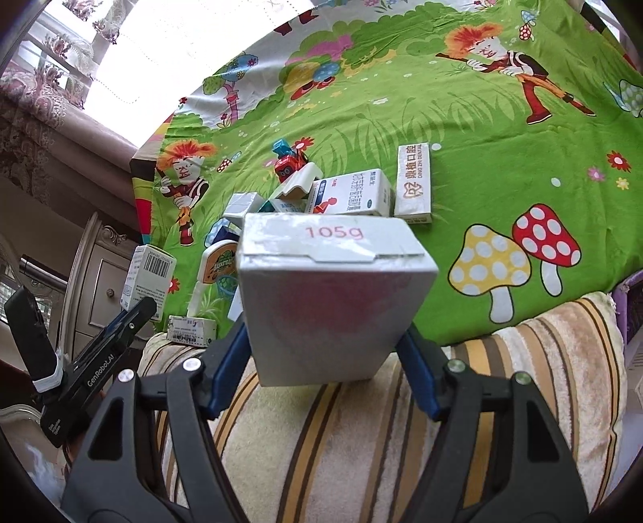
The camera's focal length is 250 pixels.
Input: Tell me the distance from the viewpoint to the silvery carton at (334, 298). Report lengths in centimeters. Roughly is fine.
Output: Around 8 centimeters
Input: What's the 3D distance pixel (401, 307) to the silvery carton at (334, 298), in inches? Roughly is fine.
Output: Around 1 inch
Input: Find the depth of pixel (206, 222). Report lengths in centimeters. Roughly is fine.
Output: Around 36 centimeters
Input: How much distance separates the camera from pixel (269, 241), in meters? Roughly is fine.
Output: Around 0.07 meters
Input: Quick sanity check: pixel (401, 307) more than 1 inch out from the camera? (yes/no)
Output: Yes
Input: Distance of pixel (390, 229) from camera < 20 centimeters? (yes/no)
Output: Yes
